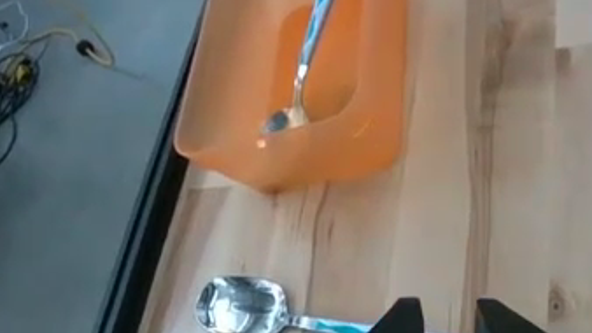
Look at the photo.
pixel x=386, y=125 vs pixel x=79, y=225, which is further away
Pixel x=79, y=225
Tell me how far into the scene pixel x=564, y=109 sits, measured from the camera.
Around 29.6 centimetres
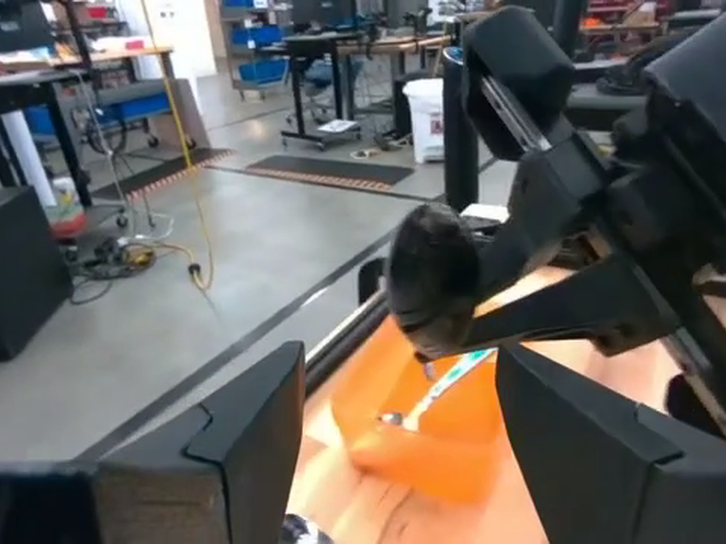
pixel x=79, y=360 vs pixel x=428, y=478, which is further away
Pixel x=79, y=360
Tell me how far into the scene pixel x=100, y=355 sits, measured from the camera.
Around 198.2 centimetres
